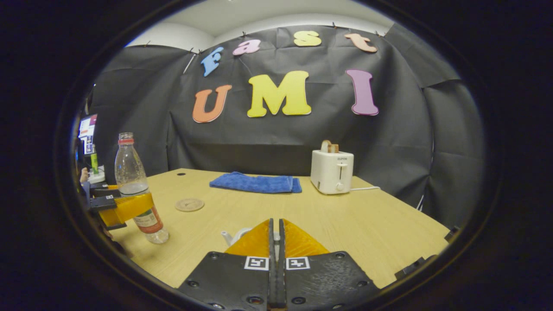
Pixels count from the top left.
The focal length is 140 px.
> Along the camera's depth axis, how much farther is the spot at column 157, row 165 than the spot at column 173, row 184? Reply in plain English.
It's 217 mm deeper.
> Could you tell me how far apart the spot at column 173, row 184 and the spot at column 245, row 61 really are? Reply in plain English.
My estimate is 867 mm.
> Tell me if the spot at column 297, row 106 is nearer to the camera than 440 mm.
Nope
